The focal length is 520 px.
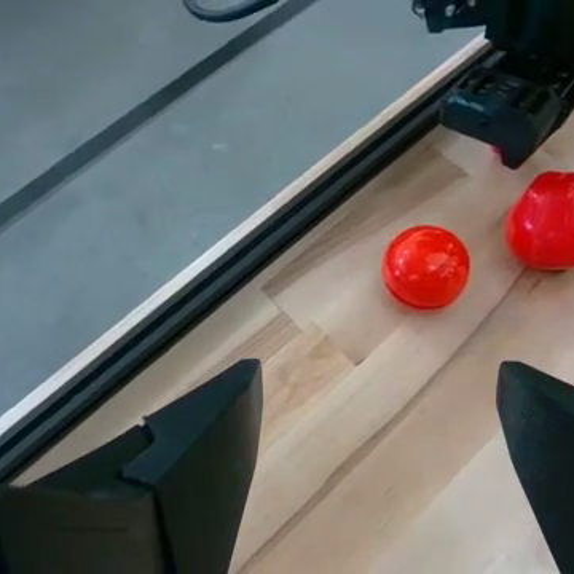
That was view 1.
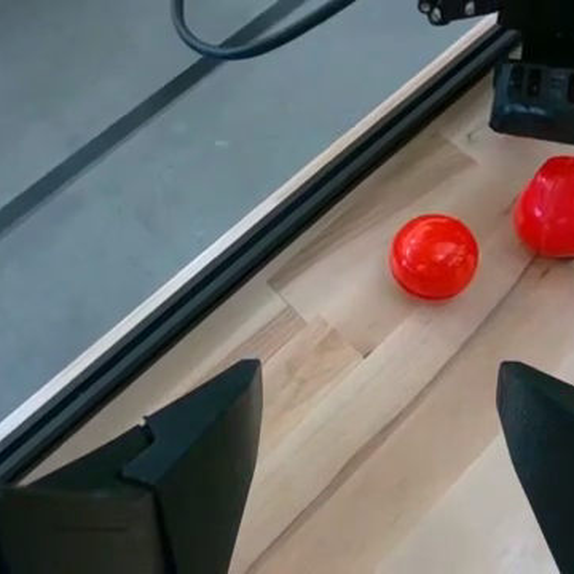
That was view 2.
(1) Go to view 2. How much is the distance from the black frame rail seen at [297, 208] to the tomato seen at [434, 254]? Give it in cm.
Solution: I'd say 11.0 centimeters.
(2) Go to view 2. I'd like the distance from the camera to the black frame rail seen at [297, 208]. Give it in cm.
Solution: It's about 36.6 centimeters away.
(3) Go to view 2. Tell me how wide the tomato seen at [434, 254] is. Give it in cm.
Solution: 5.4 centimeters
